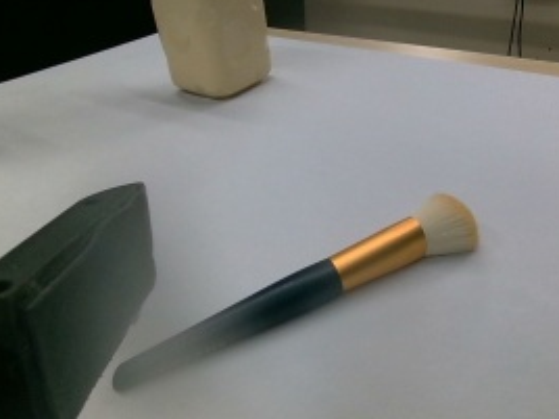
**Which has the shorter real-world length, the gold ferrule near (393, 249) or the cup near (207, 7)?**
the gold ferrule

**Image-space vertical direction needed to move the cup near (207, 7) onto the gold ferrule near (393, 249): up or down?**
down

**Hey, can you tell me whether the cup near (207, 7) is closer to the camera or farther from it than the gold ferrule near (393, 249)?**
farther

